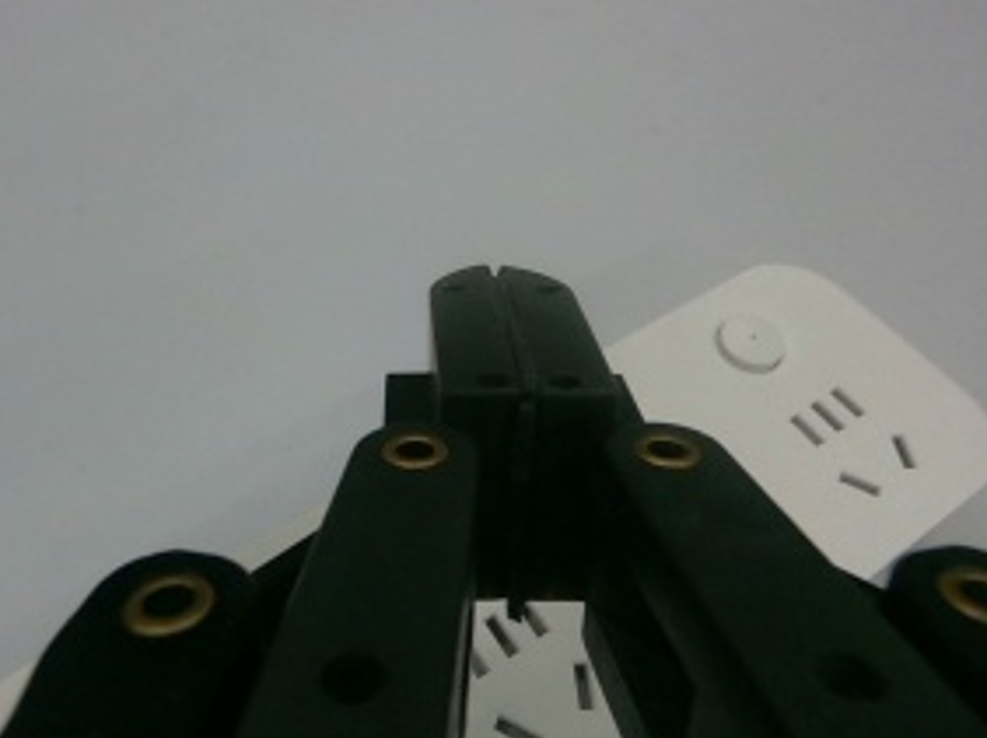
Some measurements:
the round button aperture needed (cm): 1.4
